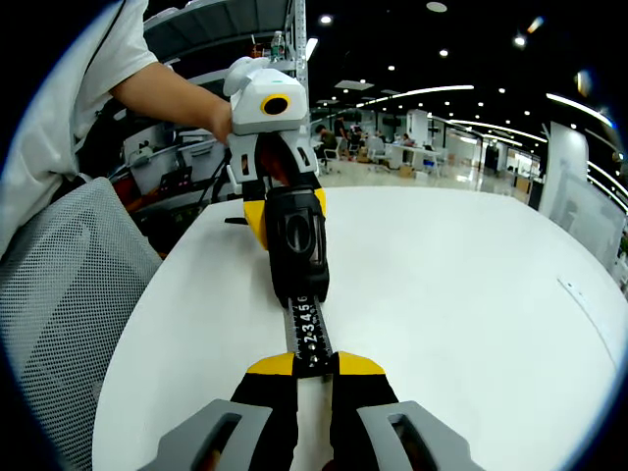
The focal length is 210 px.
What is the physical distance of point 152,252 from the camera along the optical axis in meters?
0.241

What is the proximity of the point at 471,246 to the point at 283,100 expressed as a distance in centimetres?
30.5

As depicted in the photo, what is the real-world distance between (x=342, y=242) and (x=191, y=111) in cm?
29.6

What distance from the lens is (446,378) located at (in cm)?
10.2

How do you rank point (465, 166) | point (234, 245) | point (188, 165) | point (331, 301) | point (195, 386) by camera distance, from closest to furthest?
1. point (195, 386)
2. point (331, 301)
3. point (234, 245)
4. point (188, 165)
5. point (465, 166)

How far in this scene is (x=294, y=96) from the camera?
154 mm

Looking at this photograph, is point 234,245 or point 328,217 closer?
point 234,245

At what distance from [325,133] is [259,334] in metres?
5.467

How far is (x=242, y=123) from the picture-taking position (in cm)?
16.1

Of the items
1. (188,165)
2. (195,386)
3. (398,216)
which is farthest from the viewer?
(188,165)

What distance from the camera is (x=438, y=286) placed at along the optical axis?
0.187 metres

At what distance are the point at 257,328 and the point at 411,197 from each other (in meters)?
0.442

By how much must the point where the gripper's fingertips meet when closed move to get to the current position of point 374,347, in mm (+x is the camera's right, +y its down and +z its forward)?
(38, 11, 11)

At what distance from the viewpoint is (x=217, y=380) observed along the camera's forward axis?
111mm

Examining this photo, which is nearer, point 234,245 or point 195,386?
point 195,386

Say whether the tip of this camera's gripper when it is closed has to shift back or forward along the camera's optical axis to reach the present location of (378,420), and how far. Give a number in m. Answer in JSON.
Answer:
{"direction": "back", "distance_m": 0.080}

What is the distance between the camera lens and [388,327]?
5.98 inches

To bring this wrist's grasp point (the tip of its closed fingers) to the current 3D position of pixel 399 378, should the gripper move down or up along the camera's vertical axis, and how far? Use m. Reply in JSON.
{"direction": "down", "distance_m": 0.025}

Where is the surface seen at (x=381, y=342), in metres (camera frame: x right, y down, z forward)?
(0.048, 0.071, 0.139)

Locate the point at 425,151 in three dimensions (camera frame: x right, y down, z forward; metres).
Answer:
(2.465, -2.218, 3.915)

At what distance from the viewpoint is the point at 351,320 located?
16.2cm

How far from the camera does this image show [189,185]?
3.177 feet

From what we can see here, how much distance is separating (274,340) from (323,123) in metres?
5.968

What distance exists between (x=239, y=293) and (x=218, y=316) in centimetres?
3.4

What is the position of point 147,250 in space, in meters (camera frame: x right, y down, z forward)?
(-0.251, 0.003, 0.232)

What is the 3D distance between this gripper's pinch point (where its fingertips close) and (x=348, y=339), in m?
0.029

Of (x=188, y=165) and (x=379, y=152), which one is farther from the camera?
(x=379, y=152)
